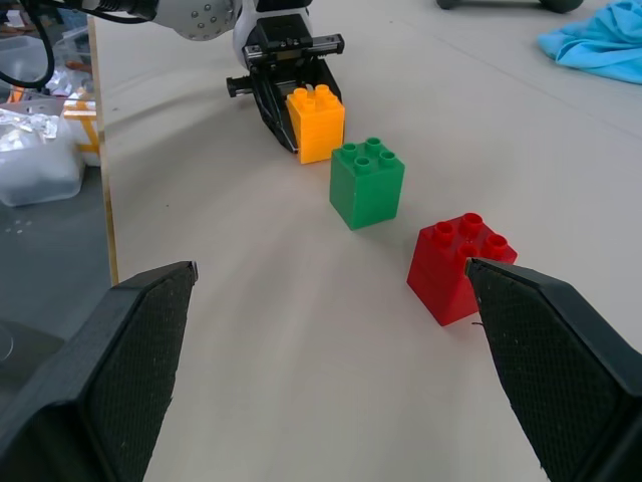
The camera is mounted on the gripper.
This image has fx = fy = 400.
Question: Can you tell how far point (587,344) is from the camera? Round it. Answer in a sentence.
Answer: The depth of point (587,344) is 0.06 m.

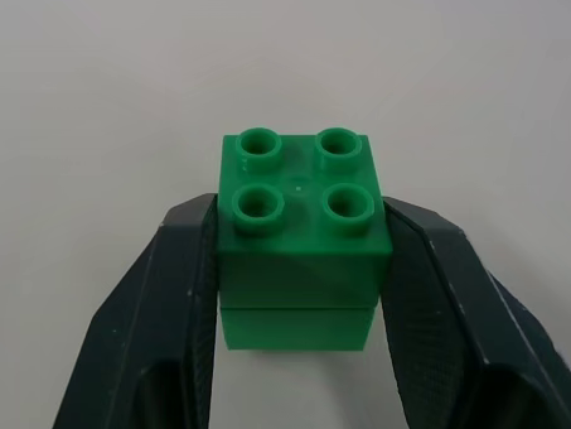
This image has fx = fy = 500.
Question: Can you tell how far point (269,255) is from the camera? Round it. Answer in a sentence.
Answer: The depth of point (269,255) is 0.09 m.

